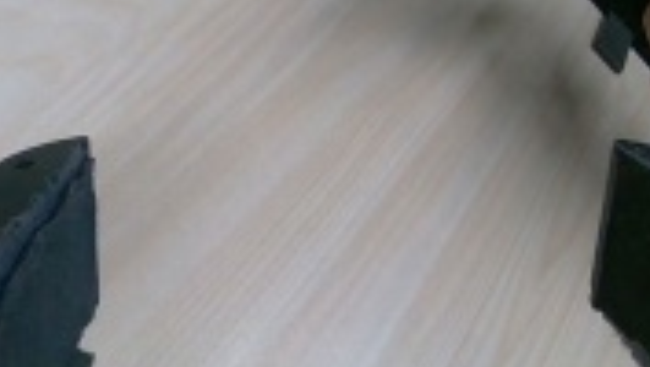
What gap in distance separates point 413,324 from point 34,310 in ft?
0.615

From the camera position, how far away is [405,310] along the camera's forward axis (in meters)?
0.257

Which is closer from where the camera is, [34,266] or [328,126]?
[34,266]

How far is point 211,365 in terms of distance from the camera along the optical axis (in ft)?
0.675

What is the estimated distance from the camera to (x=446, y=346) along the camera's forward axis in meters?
0.260

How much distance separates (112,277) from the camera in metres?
0.199

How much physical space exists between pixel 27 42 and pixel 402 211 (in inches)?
5.25

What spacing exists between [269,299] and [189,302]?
26mm

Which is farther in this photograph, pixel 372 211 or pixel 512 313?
pixel 512 313

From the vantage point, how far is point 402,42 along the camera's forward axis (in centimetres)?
32.1

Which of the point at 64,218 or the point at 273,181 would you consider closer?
the point at 64,218

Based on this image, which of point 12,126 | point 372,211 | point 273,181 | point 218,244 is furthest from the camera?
point 372,211

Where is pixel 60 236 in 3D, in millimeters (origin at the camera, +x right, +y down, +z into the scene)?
(-29, 6, 86)

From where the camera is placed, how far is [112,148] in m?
0.216

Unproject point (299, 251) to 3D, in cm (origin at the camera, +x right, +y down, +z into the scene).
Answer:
(-0.8, 2.0, 24.1)

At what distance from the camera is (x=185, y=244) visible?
0.218 m

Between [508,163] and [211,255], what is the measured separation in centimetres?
15.3

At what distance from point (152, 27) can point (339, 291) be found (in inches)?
3.93

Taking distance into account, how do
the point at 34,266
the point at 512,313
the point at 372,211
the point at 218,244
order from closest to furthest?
the point at 34,266
the point at 218,244
the point at 372,211
the point at 512,313

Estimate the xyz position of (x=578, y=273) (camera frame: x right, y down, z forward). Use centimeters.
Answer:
(9.9, 3.5, 32.3)

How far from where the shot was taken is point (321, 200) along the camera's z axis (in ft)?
0.837

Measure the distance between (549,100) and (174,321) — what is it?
229mm

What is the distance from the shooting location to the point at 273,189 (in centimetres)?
24.5
